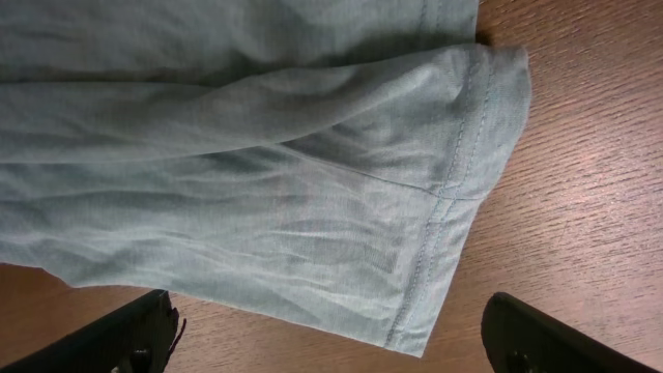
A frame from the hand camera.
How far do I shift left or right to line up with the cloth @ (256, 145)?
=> Approximately 3.4 cm left.
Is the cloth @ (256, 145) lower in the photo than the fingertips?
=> No.
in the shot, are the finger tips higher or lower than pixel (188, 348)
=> In the shot, the finger tips appear higher than pixel (188, 348).
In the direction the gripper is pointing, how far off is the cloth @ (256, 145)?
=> 8.0 cm in the pointing direction.
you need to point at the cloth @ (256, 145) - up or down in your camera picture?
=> Up from the camera's view.
